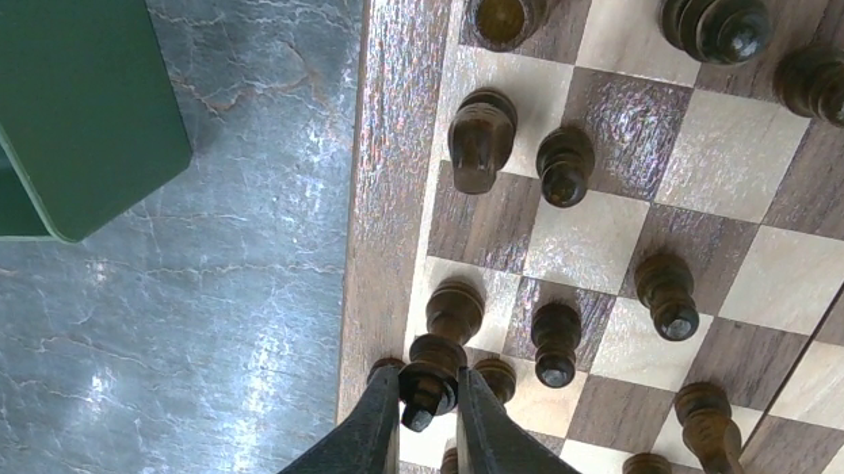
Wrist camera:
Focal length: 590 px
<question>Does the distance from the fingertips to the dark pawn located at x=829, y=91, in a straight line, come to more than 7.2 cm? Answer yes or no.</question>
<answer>yes</answer>
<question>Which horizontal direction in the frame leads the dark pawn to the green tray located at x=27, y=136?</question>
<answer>left</answer>
